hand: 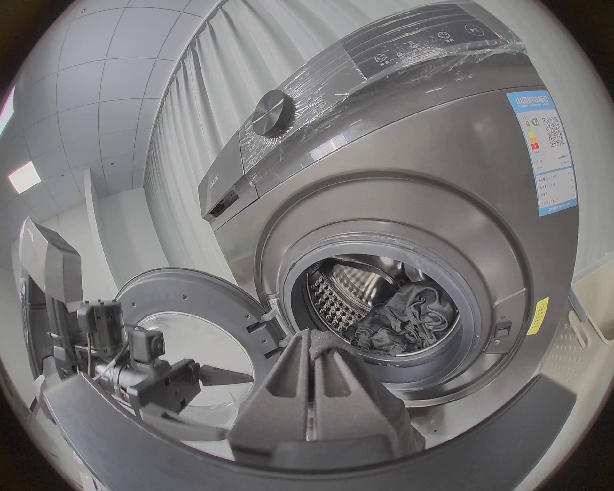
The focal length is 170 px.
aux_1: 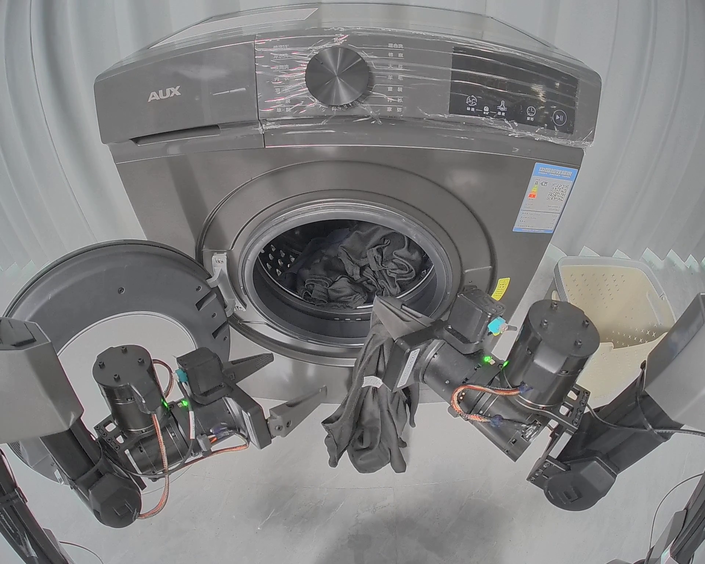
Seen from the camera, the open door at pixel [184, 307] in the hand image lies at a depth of 26.9 cm.
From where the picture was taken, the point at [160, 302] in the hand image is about 25.3 cm away.
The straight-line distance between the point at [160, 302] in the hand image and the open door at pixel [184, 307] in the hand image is 5.4 cm.
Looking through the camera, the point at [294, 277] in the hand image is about 26.7 cm away.
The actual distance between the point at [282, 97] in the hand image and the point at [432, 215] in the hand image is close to 20.2 cm.
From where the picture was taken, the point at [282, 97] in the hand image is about 14.6 cm away.
